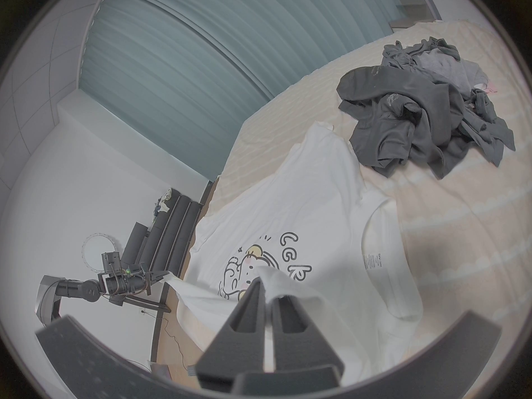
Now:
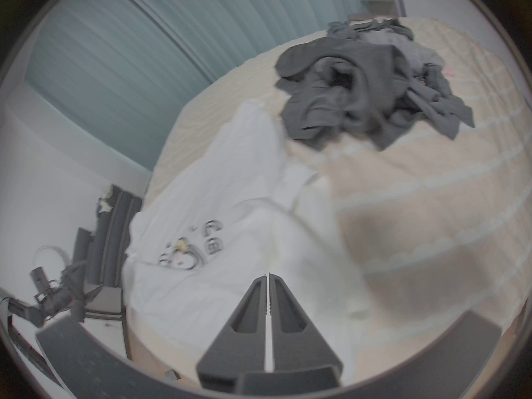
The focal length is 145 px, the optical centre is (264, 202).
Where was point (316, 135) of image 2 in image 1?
[387, 164]
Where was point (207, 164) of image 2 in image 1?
[280, 180]
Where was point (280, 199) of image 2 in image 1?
[357, 219]
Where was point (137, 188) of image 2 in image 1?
[195, 193]
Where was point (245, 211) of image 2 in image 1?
[322, 226]
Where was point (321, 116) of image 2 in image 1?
[392, 149]
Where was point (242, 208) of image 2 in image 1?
[319, 224]
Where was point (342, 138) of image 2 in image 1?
[408, 166]
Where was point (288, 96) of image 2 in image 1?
[355, 120]
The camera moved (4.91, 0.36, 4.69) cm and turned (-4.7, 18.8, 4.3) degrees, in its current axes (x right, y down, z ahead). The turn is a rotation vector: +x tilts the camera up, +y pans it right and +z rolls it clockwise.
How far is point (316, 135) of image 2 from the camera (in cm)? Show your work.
Match in image 1: (387, 164)
Lens distortion: too large to triangulate
Estimated depth ≈ 18.3 cm
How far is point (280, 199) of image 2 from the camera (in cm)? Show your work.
Match in image 1: (357, 219)
Lens distortion: too large to triangulate
Estimated depth ≈ 18.3 cm
